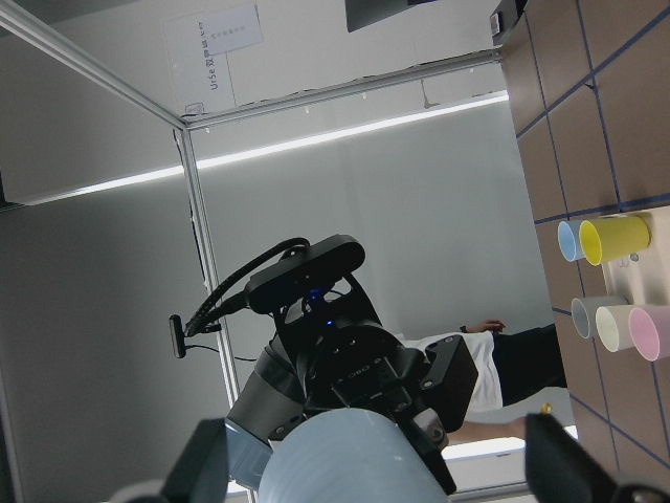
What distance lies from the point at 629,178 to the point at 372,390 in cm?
73.1

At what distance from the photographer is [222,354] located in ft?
4.778

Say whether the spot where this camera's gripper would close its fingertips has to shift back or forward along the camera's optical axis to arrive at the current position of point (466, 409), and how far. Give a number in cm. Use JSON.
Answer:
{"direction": "forward", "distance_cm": 10.7}

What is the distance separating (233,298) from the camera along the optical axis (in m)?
0.381

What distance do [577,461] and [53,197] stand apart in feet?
10.302

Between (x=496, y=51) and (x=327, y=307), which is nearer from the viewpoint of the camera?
(x=327, y=307)

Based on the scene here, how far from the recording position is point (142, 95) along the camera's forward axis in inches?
46.26

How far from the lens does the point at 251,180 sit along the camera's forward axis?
2552mm

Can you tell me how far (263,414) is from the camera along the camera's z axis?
1.430 feet

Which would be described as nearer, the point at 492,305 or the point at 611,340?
the point at 611,340

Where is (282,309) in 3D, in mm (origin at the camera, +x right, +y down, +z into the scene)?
(-42, 45, 375)

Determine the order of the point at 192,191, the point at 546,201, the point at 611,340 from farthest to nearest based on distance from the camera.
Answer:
the point at 192,191 > the point at 546,201 > the point at 611,340

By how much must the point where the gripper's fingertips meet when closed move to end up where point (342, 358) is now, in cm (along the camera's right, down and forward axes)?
(-0.8, 1.3, 15.9)

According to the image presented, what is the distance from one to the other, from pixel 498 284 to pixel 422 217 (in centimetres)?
49.8

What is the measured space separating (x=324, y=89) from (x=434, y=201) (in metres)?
1.161

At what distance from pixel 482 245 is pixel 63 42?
198.8 centimetres

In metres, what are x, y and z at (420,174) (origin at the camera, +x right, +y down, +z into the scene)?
(0.416, -0.386, 2.439)

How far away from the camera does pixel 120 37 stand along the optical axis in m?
2.839

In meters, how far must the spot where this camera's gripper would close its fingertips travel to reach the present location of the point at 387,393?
0.115

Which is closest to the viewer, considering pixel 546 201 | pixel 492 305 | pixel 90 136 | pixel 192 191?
pixel 546 201

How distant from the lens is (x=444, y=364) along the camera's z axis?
0.903 ft

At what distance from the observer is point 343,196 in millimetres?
2487

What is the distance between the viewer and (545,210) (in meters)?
1.222

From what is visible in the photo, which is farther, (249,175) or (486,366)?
(249,175)

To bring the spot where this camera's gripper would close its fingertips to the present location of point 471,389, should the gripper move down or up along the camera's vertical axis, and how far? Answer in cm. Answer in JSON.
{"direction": "down", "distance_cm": 2.2}

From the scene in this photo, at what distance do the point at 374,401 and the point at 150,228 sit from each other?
8.648 feet

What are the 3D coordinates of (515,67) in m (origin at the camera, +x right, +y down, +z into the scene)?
(0.451, -0.465, 1.230)
